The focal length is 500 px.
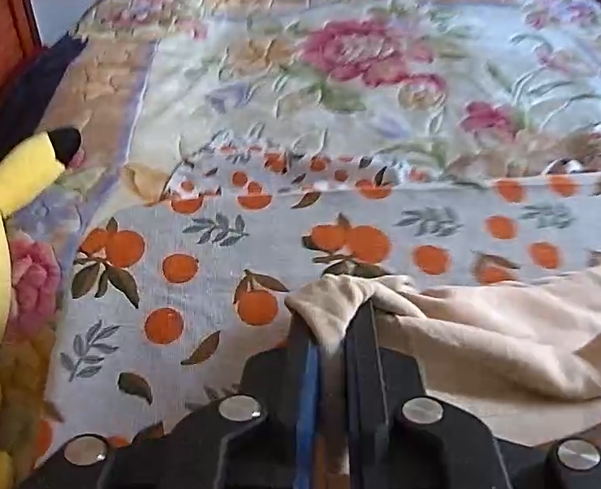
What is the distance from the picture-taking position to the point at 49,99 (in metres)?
0.729

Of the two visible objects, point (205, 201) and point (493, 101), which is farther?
point (493, 101)

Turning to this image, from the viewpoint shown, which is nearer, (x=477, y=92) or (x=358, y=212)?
(x=358, y=212)

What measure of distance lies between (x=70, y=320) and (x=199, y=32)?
89.1 centimetres

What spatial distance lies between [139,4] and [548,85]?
0.933 meters

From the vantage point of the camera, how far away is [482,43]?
0.964 metres

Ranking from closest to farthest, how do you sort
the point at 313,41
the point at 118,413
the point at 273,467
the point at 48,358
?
1. the point at 273,467
2. the point at 118,413
3. the point at 48,358
4. the point at 313,41

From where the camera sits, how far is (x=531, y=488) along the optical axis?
65 mm

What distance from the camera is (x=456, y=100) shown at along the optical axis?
2.705 ft

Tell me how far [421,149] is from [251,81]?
0.336 meters

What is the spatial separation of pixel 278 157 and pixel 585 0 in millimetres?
1164

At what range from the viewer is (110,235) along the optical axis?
0.280 m

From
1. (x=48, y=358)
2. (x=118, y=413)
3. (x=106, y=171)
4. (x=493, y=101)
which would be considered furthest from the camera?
(x=493, y=101)

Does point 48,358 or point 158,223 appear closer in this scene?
point 158,223

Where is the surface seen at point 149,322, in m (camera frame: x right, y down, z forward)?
(-0.076, 0.040, 0.244)

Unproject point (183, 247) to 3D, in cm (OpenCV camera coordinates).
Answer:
(-6.5, 0.2, 27.6)

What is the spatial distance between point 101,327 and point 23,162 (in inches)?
14.48

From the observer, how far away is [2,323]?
452 millimetres

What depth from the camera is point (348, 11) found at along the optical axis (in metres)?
1.055

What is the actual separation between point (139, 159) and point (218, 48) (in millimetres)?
422

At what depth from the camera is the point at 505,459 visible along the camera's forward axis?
0.071 meters

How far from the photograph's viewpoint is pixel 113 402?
8.50 inches

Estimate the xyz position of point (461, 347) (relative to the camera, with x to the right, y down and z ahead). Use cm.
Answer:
(4.4, 2.9, 13.2)
